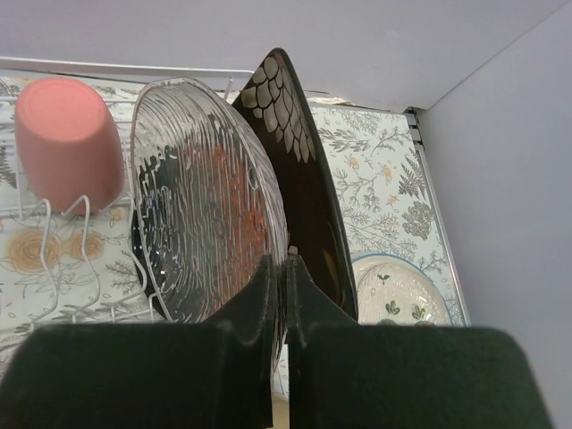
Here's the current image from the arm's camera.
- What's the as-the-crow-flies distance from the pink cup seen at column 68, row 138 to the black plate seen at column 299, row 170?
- approx 15.8 cm
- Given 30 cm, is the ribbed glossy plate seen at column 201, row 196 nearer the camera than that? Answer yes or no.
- Yes
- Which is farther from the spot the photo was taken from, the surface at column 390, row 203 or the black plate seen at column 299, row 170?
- That's the surface at column 390, row 203.
